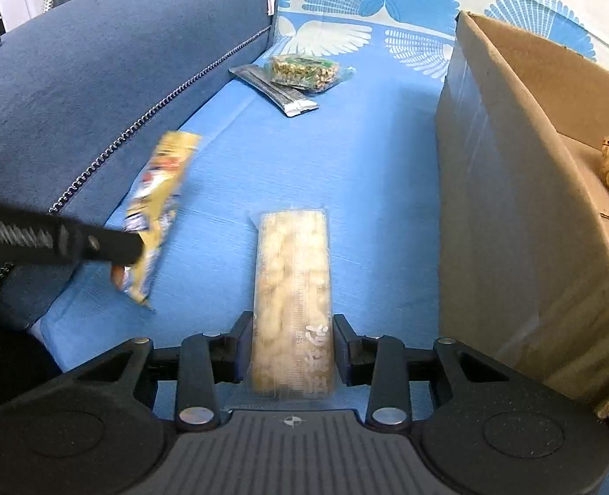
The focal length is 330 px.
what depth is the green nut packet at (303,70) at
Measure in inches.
12.7 inches.
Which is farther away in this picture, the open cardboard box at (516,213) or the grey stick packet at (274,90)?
The grey stick packet.
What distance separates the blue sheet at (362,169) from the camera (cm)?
26.8 centimetres.
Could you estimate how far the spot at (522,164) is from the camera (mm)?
102 millimetres.
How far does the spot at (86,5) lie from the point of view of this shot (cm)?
18.7 centimetres.
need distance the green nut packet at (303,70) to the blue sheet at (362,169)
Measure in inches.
5.8 inches.
